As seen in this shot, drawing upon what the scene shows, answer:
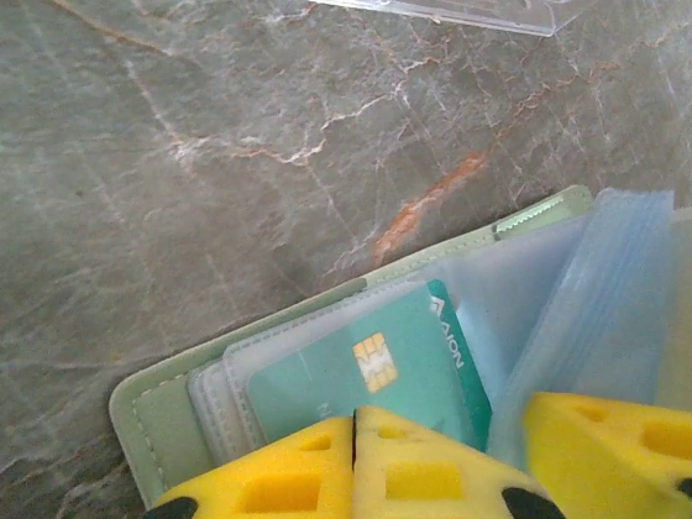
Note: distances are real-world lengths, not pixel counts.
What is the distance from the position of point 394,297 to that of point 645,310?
0.180 ft

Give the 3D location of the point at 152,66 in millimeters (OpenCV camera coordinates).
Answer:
(-37, -37, 93)

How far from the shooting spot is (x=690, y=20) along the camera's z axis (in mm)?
261

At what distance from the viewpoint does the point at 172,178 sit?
0.09 meters

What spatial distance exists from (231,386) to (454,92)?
10.4 centimetres

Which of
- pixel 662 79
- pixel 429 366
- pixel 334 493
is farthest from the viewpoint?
pixel 662 79

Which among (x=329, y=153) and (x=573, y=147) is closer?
(x=329, y=153)

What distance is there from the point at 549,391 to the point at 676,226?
4.4 cm

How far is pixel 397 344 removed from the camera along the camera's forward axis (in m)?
0.11

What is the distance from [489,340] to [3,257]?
9.8cm

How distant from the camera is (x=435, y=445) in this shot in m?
0.07

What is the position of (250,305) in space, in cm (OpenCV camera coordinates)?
(-1.9, 0.9, 9.9)

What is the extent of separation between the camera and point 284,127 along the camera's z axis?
108 mm

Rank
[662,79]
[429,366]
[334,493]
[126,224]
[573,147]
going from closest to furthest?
1. [334,493]
2. [126,224]
3. [429,366]
4. [573,147]
5. [662,79]

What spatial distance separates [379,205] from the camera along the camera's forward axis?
122 millimetres

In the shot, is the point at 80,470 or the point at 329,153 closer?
the point at 80,470

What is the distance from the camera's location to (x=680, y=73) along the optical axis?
0.24 m

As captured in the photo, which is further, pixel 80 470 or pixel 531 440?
pixel 531 440

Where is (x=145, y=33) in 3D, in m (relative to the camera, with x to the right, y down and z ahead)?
(-0.038, -0.043, 0.093)

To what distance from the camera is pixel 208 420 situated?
3.49 inches

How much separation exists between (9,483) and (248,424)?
0.121 feet

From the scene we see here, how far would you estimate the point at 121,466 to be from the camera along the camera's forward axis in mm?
83

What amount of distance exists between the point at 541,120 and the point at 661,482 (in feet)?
0.41
